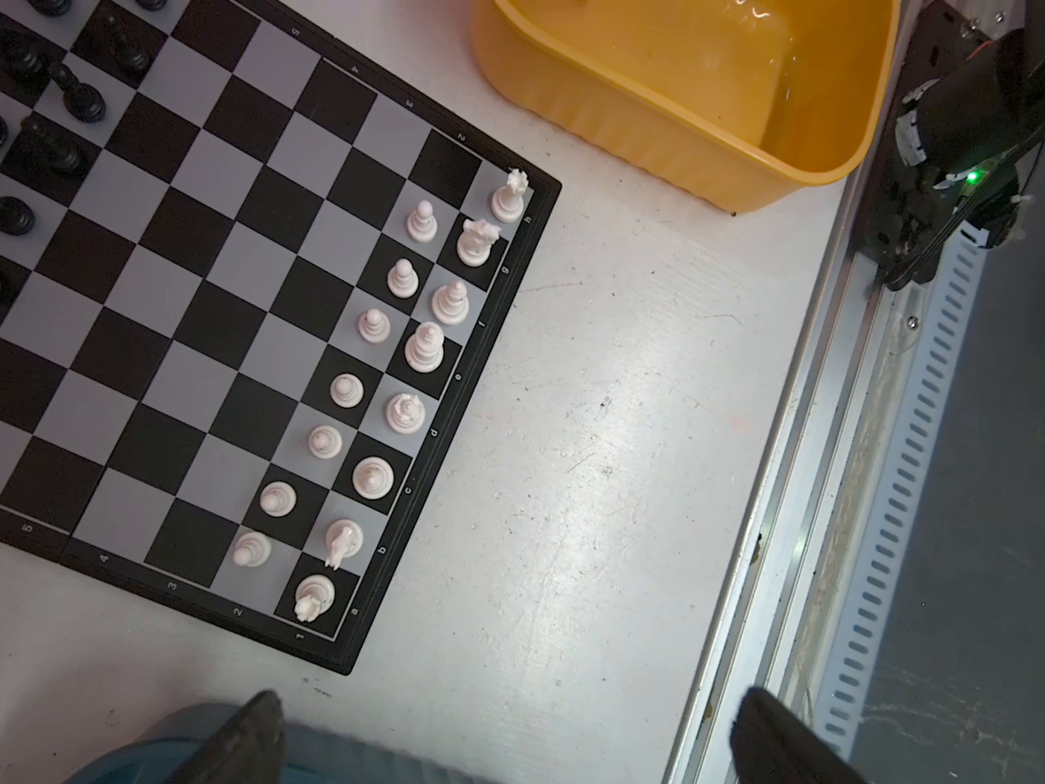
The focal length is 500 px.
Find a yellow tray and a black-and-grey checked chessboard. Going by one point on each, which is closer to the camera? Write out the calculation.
Yellow tray: pixel (733, 95), depth ≈ 33.8 cm
Black-and-grey checked chessboard: pixel (92, 417), depth ≈ 23.4 cm
Depths: 23.4 < 33.8
Closer: black-and-grey checked chessboard
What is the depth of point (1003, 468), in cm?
38.4
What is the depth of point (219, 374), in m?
0.247
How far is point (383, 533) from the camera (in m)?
0.262
